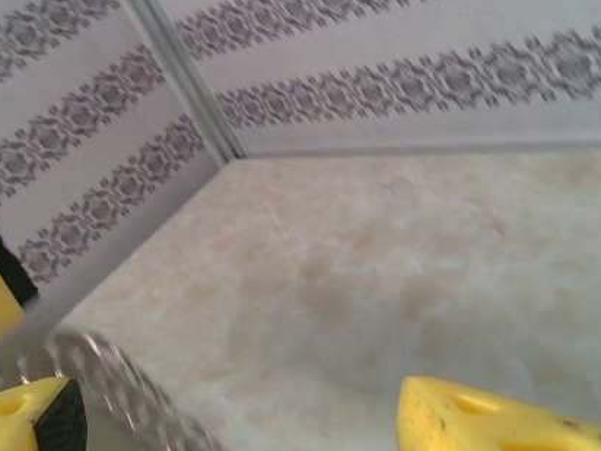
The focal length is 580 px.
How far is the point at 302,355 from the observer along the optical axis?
51.4 cm

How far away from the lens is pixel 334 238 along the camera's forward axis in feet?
2.095

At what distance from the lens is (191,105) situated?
944 mm

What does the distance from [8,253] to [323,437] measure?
289mm

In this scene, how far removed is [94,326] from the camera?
2.361 feet

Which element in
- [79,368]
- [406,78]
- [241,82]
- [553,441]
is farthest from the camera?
[241,82]

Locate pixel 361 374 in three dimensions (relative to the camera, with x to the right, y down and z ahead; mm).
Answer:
(47, 117, 470)

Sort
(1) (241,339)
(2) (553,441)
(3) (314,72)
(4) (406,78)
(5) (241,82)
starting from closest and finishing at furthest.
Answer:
(2) (553,441) → (1) (241,339) → (4) (406,78) → (3) (314,72) → (5) (241,82)

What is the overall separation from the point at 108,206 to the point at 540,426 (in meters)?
0.854

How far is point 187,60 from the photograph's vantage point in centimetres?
90.8

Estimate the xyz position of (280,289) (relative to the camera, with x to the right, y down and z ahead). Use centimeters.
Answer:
(-2.2, 6.6, 60.8)

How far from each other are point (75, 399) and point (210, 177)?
36.08 inches

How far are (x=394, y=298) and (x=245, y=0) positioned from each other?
460 millimetres

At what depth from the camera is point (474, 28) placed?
0.592 meters

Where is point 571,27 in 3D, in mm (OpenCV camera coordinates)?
(245, -181, 538)

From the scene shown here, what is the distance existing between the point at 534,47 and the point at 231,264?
39.8 centimetres

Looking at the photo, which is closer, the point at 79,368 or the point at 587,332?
the point at 79,368

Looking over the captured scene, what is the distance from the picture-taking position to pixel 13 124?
75.3 centimetres

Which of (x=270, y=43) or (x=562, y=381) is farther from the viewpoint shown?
(x=270, y=43)

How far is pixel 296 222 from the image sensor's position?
2.301 feet

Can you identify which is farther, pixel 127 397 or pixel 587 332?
pixel 587 332

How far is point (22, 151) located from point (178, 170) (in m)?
0.260

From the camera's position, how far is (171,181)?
3.078 feet
